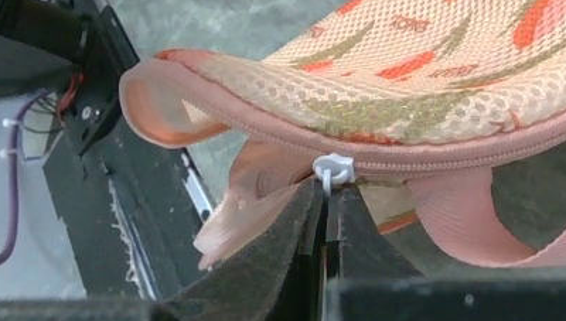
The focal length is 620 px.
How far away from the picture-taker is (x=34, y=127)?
55.7cm

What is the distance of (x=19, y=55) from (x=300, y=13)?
0.223m

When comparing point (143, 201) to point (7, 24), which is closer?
point (143, 201)

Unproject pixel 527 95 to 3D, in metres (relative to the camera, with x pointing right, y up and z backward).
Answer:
(0.057, 0.015, -0.137)

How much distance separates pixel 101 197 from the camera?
442 millimetres

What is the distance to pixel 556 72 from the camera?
0.140 m

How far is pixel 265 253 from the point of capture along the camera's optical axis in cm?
9.8

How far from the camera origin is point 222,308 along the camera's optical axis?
0.247 ft

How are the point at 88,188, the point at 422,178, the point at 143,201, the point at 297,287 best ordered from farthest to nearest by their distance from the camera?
the point at 88,188
the point at 143,201
the point at 422,178
the point at 297,287

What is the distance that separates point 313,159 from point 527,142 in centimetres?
5.0

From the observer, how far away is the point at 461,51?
0.189 meters

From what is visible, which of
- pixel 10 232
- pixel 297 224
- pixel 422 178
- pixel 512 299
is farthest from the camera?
pixel 10 232

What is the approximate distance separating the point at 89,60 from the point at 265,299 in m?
0.458

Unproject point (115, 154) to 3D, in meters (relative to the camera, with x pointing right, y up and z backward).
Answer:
(-0.116, 0.005, -0.449)

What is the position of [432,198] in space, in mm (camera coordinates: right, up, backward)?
(39, -10, -158)

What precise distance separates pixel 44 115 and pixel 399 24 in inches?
16.02

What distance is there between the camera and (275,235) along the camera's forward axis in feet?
0.352

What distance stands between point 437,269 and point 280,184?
0.114 m

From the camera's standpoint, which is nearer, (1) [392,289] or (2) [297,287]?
(1) [392,289]

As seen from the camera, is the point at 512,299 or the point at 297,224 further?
the point at 297,224

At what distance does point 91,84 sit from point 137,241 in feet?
0.500

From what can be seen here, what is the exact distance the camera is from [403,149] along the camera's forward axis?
0.137m

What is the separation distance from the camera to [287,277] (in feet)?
0.284
